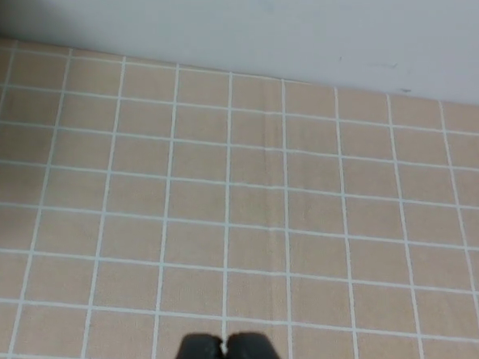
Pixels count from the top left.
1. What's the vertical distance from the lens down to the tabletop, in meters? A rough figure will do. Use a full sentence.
The camera is 0.48 m above the tabletop.
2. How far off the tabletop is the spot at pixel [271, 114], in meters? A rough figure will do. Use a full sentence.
The spot at pixel [271, 114] is 0.00 m above the tabletop.
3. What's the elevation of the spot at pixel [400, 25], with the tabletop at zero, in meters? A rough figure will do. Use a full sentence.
The spot at pixel [400, 25] is 0.08 m above the tabletop.
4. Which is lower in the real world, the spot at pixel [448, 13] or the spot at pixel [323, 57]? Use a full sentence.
Of the spot at pixel [448, 13] and the spot at pixel [323, 57], the spot at pixel [323, 57] is lower.
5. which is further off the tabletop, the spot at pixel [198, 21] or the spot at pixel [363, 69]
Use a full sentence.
The one that's higher is the spot at pixel [198, 21].
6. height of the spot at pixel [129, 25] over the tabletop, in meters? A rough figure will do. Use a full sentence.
Measured up from the tabletop, the spot at pixel [129, 25] is at 0.03 m.
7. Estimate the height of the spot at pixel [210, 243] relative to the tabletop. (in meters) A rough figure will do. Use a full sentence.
Measured up from the tabletop, the spot at pixel [210, 243] is at 0.00 m.
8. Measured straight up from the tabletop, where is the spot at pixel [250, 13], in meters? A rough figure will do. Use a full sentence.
The spot at pixel [250, 13] is 0.07 m above the tabletop.
